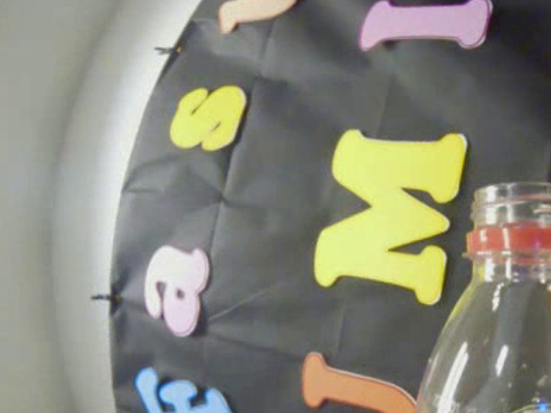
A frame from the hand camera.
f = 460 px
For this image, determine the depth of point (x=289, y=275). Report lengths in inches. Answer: roughly 40.0 inches
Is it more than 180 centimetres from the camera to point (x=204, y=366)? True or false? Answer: false
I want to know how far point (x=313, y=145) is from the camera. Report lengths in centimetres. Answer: roughly 103.3 centimetres
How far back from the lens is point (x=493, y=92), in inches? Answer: roughly 31.5 inches
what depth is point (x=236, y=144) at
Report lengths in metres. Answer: roughly 1.176 metres
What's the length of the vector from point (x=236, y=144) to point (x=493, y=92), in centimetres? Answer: roughly 62.8 centimetres
